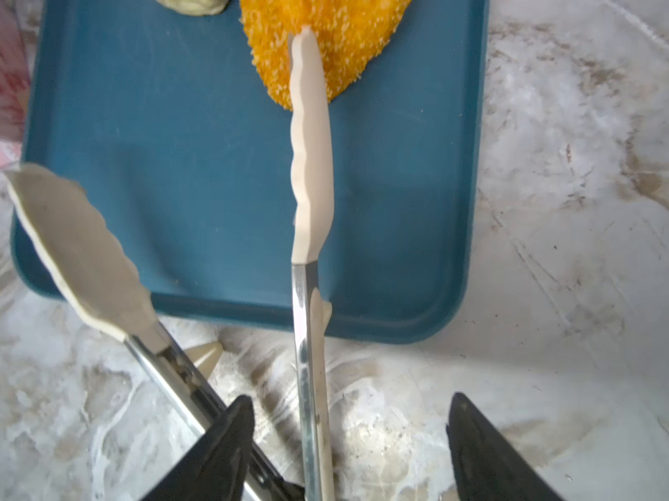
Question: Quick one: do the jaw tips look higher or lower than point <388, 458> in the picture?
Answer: Higher

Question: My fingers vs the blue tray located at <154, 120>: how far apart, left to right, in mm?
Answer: Left: 120 millimetres

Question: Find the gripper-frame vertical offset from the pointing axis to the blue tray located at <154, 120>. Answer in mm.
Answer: Up: 75 millimetres

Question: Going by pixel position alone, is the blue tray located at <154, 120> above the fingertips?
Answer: Yes

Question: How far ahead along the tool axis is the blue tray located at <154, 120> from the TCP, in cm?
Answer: 13.0 centimetres

